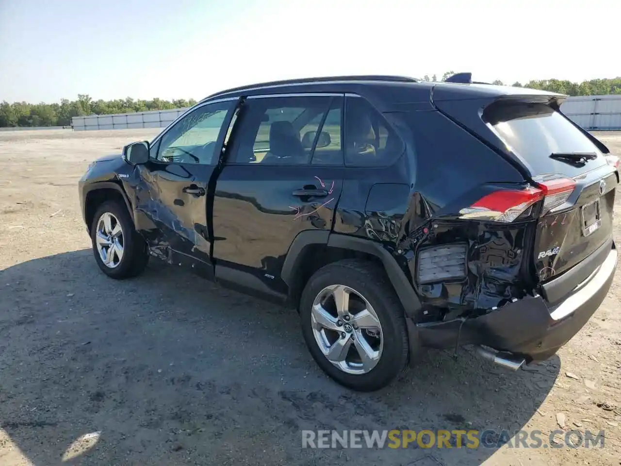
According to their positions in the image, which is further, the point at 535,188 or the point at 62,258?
the point at 62,258

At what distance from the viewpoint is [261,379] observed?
3.32 metres

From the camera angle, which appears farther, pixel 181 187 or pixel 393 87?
pixel 181 187

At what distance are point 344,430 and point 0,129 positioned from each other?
6097 cm

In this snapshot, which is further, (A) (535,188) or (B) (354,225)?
(B) (354,225)

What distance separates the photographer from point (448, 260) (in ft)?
8.54

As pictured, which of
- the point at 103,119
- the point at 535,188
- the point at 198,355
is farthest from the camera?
the point at 103,119

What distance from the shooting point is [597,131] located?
2994 cm

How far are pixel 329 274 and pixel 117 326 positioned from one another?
209cm

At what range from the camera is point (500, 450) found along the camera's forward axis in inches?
104

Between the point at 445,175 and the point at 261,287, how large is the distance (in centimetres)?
166

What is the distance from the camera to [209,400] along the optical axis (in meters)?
3.08

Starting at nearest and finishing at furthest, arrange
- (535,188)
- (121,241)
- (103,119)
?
1. (535,188)
2. (121,241)
3. (103,119)

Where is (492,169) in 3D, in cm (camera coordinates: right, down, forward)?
(93, -33, 250)

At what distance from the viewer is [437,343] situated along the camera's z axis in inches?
107

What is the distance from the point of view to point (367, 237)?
9.38ft

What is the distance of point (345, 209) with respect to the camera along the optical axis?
295 centimetres

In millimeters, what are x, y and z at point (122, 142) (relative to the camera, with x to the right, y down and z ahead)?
(-9434, -4529, 24359)

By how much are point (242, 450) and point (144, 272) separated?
10.4 ft

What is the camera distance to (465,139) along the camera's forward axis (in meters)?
2.62

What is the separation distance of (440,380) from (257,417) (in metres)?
1.26

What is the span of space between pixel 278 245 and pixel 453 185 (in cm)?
134

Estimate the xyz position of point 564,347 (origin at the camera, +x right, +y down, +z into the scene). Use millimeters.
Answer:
(1942, 872, 3715)
